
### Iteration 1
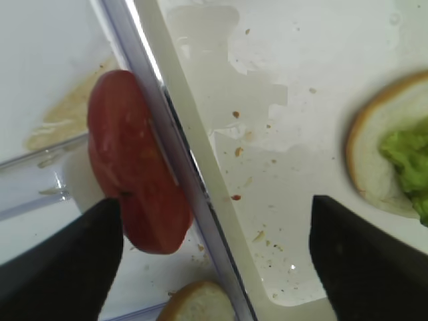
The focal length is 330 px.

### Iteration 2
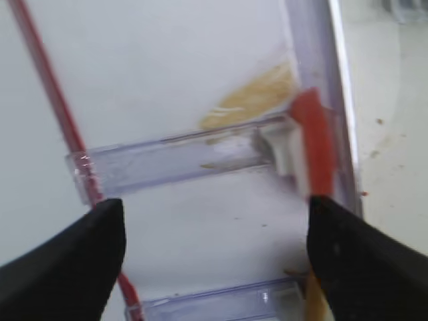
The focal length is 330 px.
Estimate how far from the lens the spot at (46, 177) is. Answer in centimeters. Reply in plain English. The distance from the camera to the spot at (46, 177) is 23.8 cm.
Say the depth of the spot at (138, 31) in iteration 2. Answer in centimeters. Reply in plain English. Looking through the camera, the spot at (138, 31) in iteration 2 is about 20.9 cm away.
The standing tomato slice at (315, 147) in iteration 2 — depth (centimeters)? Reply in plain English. The scene depth at the standing tomato slice at (315, 147) in iteration 2 is 17.9 cm.
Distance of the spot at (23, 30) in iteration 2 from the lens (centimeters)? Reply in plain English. By my estimate, the spot at (23, 30) in iteration 2 is 20.7 cm from the camera.
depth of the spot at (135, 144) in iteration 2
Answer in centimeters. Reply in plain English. The camera sees the spot at (135, 144) in iteration 2 at a depth of 23.2 cm.
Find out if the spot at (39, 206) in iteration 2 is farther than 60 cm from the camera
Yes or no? no
